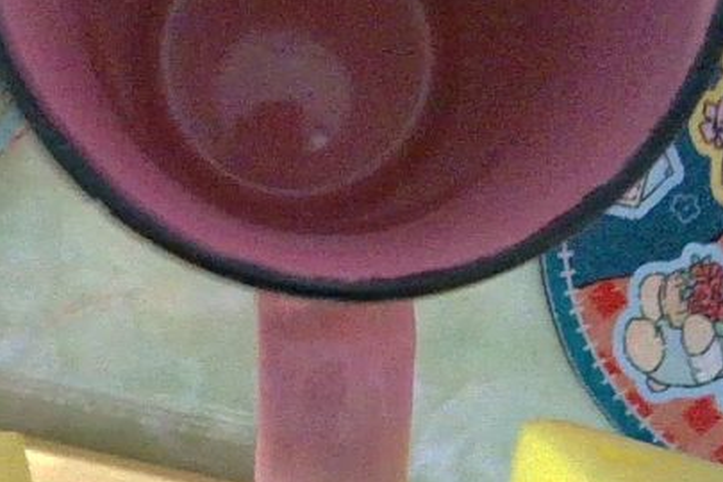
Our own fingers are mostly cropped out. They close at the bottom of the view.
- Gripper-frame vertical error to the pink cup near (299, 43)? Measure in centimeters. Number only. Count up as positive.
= 2.8
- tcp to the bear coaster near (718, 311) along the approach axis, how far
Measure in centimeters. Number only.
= 9.5
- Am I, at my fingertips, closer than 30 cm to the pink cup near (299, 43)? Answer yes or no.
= yes
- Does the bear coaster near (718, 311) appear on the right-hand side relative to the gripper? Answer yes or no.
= yes
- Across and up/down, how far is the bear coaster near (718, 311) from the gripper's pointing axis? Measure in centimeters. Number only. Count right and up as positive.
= 13.0, -4.3
